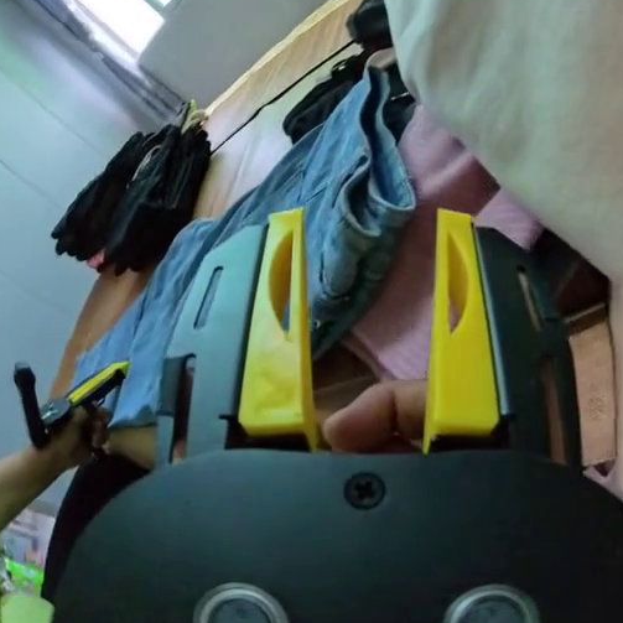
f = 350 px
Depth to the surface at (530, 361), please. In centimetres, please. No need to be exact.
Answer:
Close to 7 centimetres.
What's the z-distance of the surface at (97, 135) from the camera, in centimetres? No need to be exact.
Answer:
I'd estimate 223 centimetres.
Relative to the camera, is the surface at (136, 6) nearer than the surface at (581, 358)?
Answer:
nope
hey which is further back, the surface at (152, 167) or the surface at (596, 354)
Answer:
the surface at (152, 167)
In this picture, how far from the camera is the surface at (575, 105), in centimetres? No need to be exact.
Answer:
That's 9 centimetres.
